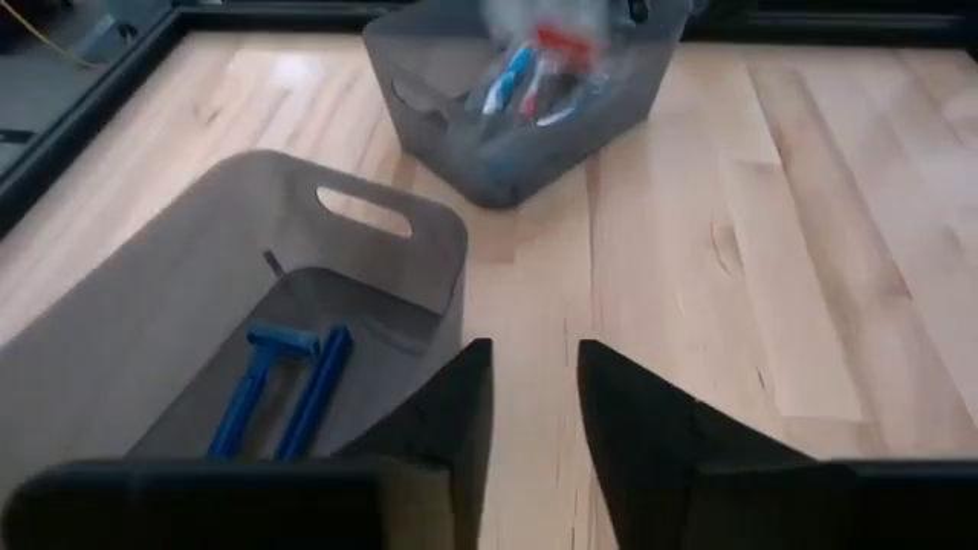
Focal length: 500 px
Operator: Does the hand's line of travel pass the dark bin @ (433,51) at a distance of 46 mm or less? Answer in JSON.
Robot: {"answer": false}
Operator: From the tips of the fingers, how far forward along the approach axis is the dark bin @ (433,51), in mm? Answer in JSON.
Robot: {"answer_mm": 310}
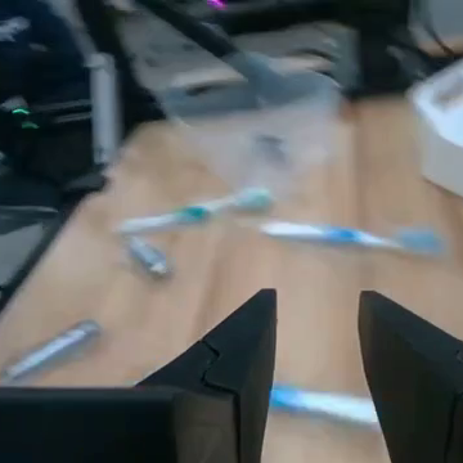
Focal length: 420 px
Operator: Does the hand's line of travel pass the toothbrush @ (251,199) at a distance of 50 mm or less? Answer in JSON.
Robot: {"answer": false}
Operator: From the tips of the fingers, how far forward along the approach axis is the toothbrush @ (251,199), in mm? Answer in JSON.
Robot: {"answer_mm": 313}
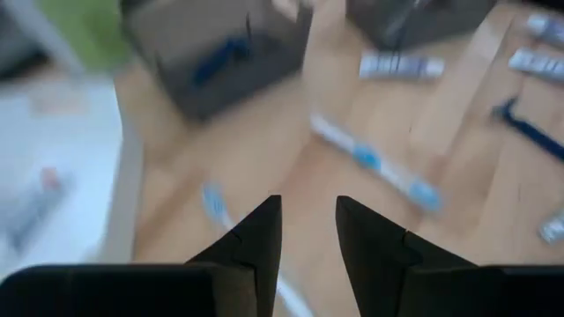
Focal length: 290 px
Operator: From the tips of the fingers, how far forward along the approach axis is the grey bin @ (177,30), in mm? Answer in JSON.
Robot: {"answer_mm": 308}
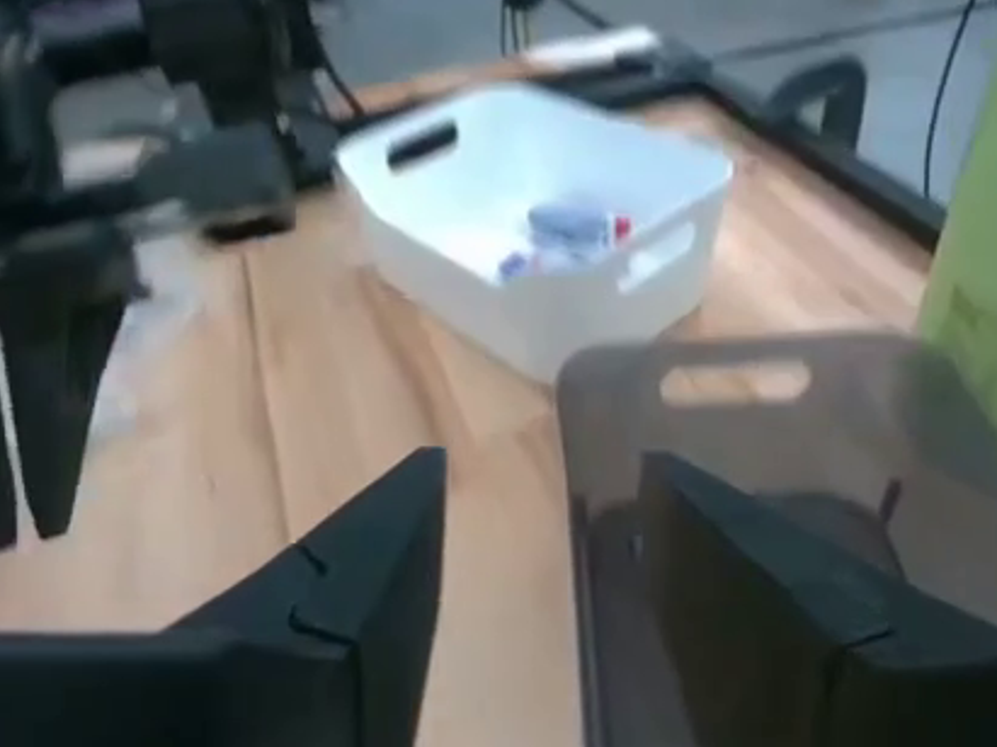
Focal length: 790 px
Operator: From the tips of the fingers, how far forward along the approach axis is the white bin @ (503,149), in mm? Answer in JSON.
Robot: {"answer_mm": 400}
